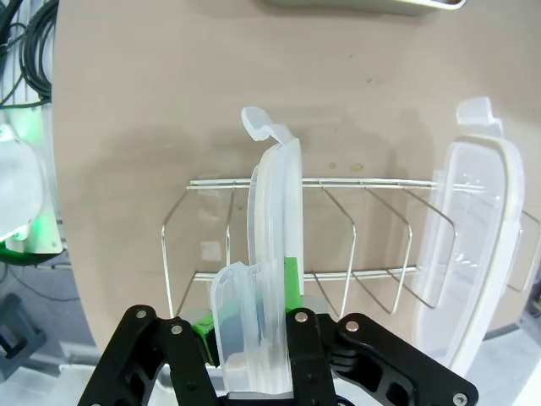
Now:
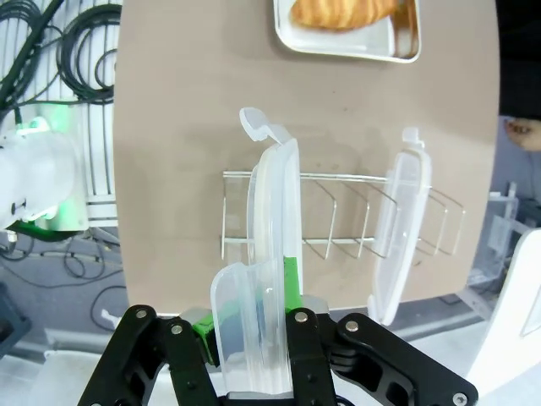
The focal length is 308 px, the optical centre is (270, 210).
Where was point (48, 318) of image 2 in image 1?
[63, 331]
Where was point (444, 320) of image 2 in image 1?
hidden
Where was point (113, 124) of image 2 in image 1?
[52, 126]
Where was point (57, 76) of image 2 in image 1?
[22, 77]
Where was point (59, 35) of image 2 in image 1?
[23, 31]
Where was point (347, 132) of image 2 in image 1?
[374, 115]
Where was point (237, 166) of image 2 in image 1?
[212, 173]
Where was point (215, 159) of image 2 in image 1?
[180, 163]
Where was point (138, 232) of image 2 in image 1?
[92, 263]
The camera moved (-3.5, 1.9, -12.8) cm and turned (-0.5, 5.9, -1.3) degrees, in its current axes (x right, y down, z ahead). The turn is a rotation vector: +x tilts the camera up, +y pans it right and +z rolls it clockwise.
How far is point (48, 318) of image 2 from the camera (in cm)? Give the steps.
Match in image 1: (63, 331)
Lens distortion: too large to triangulate
Estimated depth ≈ 130.9 cm
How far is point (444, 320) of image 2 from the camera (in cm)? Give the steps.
Match in image 1: hidden, so can't triangulate
Estimated depth ≈ 179.5 cm
